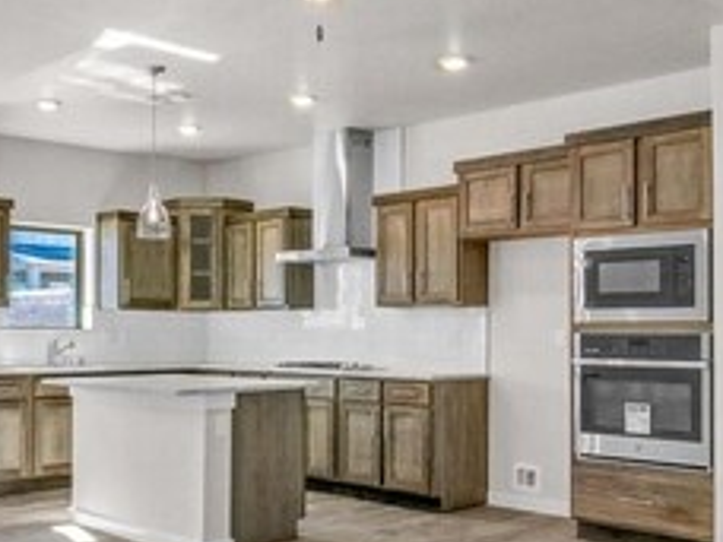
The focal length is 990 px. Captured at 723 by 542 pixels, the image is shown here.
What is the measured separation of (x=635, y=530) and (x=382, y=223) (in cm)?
297

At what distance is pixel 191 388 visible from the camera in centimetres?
550

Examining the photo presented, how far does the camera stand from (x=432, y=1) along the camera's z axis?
16.1ft

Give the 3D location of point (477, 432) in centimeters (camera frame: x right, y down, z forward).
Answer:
(79, 116, 723)

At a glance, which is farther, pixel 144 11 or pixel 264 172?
pixel 264 172

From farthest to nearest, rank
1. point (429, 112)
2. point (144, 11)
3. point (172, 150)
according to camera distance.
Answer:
point (172, 150) → point (429, 112) → point (144, 11)

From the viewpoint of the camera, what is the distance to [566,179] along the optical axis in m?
6.50

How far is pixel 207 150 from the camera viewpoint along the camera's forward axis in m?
8.87

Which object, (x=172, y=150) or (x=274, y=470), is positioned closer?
(x=274, y=470)

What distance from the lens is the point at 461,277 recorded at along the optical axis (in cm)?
718

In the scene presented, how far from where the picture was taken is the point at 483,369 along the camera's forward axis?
7411 mm

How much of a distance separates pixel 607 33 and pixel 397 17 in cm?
119

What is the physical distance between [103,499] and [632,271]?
3.46 meters

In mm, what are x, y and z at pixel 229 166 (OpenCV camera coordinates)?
(-1290, -996, 9434)

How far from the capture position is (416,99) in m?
7.06

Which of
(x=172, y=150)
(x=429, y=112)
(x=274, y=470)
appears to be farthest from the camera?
(x=172, y=150)

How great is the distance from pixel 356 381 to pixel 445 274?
102 centimetres

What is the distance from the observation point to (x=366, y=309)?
8.21 m

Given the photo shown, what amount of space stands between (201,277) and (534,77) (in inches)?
145

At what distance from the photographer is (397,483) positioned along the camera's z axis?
7069 mm

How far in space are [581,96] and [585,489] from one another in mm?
2641

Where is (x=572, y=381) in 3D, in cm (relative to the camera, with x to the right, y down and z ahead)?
(124, 68, 620)

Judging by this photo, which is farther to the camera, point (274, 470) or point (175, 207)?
point (175, 207)
